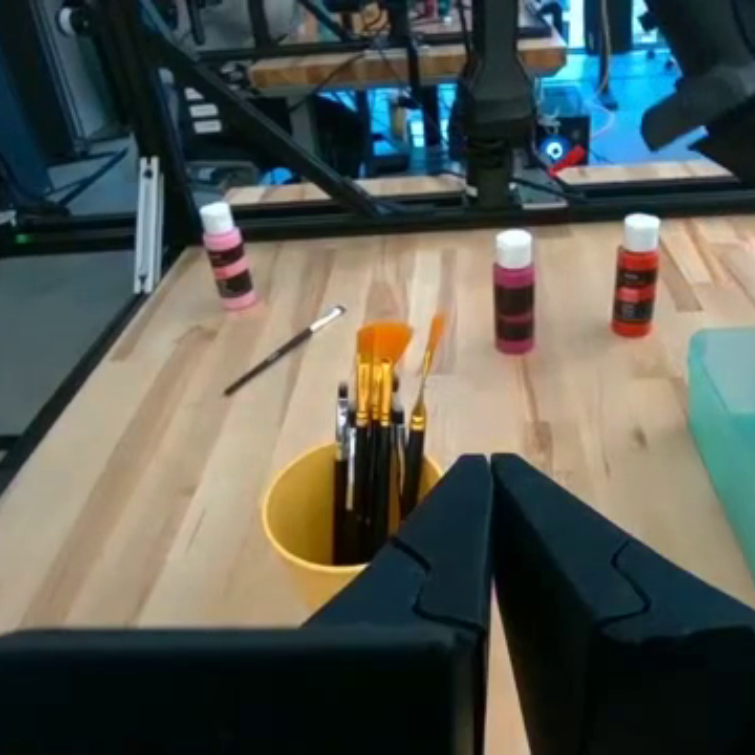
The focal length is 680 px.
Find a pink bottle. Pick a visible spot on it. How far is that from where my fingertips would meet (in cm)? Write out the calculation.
Where the fingertips would meet: pixel (502, 485), depth ~ 10.9 cm
Pink bottle: pixel (223, 242), depth ~ 62.1 cm
Ahead = object depth - fingertip depth = 62.1 - 10.9 = 51.2 cm
Right of the fingertips ~ -20.5 cm
Down from the fingertips ~ -13.5 cm
Total distance = sqrt(ahead**2 + right**2 + down**2) = sqrt(51.2**2 + (-20.5)**2 + (-13.5)**2) = 56.8 cm
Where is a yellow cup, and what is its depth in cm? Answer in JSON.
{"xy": [298, 500], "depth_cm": 32.2}
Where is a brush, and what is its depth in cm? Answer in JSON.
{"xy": [414, 451], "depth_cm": 31.6}
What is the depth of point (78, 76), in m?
3.61
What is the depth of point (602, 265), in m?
0.68
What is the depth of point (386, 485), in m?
0.32
